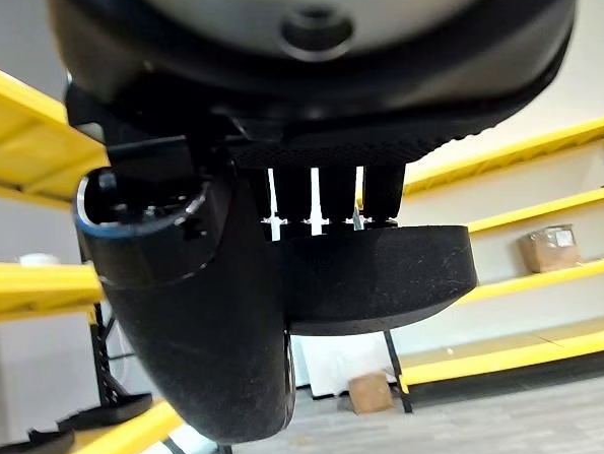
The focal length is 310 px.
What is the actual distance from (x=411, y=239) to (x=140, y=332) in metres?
0.078

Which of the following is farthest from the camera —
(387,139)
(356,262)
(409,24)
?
(356,262)

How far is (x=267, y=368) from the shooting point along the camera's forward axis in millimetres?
80

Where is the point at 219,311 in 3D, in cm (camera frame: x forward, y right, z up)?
(6.9, -1.9, -1.9)

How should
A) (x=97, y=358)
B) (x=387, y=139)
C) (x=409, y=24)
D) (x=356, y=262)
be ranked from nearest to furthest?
(x=409, y=24)
(x=387, y=139)
(x=356, y=262)
(x=97, y=358)

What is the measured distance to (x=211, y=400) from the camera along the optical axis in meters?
0.082

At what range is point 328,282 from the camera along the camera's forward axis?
0.089 m

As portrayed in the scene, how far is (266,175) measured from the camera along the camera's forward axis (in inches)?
5.57

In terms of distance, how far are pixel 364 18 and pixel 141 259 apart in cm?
5.6

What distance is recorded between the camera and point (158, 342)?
0.071m

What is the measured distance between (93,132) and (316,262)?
6.2cm

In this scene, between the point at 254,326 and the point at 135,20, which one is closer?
the point at 135,20

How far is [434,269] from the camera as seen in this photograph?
0.094 m

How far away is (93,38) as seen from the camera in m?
0.048

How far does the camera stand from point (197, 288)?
6.5 cm

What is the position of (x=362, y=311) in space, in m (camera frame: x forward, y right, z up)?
(0.088, 0.018, -0.025)

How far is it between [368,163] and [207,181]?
45mm

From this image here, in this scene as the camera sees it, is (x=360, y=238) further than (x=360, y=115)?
Yes

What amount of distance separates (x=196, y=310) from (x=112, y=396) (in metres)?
1.197

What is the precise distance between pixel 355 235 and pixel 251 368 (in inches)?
1.85

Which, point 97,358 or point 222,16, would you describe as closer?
point 222,16

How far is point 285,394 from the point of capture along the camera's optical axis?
93 mm

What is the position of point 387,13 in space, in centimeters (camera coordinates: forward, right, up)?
(4.3, 1.2, 2.9)
